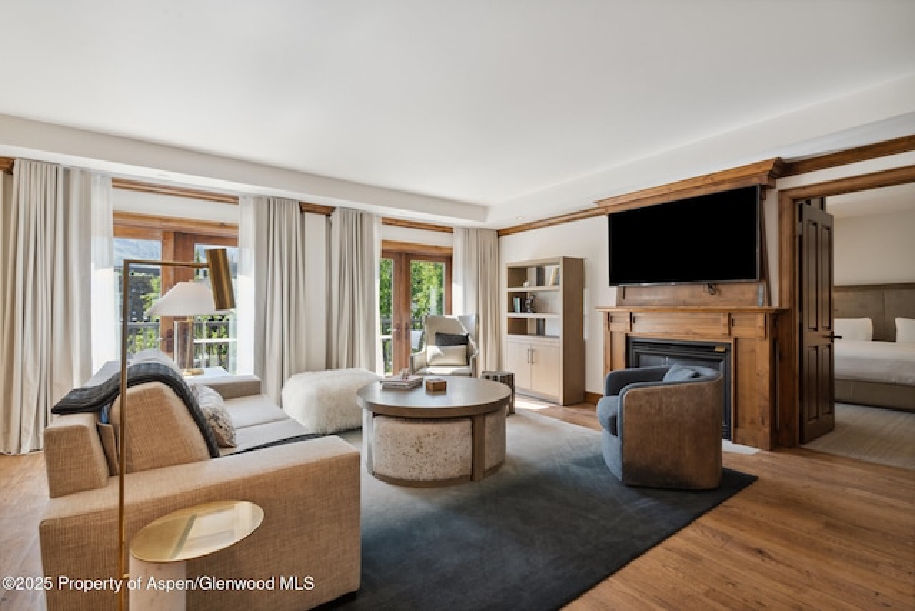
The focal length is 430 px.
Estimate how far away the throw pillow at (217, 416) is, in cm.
215.4
